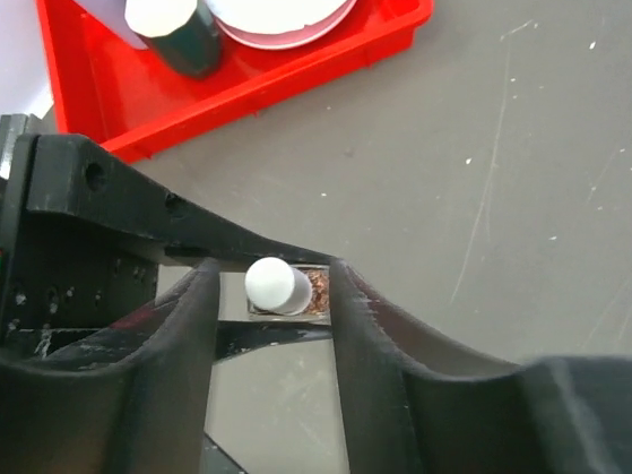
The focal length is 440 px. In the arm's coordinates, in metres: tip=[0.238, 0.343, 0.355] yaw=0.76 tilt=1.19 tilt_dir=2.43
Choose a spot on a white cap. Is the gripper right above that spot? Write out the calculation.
White cap: at (277, 285)
Where the gripper would land: (274, 266)
Offset right in the picture ≈ 0.004 m
Offset up in the picture ≈ -0.008 m
Picture right, in the arm's axes = (cos(yaw), sin(yaw)) = (cos(0.76), sin(0.76)) = (0.725, 0.689)
Picture up, in the arm's axes = (-sin(yaw), cos(yaw)) = (-0.689, 0.725)
Move = offset right · picture right + offset up · picture up = 0.004 · (0.725, 0.689) + (-0.008) · (-0.689, 0.725) = (0.008, -0.003) m
Goal = tip + move = (0.238, 0.343) + (0.008, -0.003) = (0.246, 0.340) m
Length of the move = √(0.008² + (-0.003)²) = 0.009 m
Lined up (within 0.02 m)? 0.009 < 0.02, so yes
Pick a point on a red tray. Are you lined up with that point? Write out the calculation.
Red tray: at (263, 103)
Where the gripper would land: (274, 266)
Offset right in the picture ≈ -0.090 m
Offset up in the picture ≈ 0.250 m
Picture right, in the arm's axes = (cos(yaw), sin(yaw)) = (cos(0.76), sin(0.76)) = (0.725, 0.689)
Picture up, in the arm's axes = (-sin(yaw), cos(yaw)) = (-0.689, 0.725)
Move = offset right · picture right + offset up · picture up = -0.090 · (0.725, 0.689) + 0.250 · (-0.689, 0.725) = (-0.237, 0.119) m
Goal = tip + move = (0.238, 0.343) + (-0.237, 0.119) = (0.001, 0.462) m
Length of the move = √((-0.237)² + 0.119²) = 0.265 m
Lined up (within 0.02 m)? 0.265 ≥ 0.02, so no
